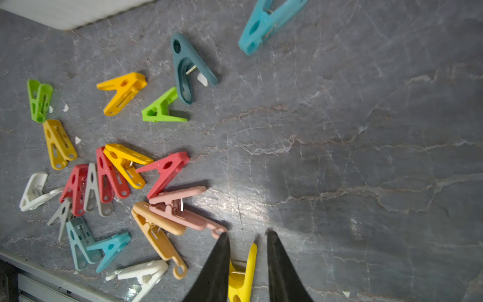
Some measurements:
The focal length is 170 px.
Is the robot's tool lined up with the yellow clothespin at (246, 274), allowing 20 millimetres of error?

no

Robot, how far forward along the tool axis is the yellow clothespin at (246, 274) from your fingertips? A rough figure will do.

roughly 15 millimetres

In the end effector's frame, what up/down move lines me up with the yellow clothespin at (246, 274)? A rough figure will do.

down: 56 millimetres

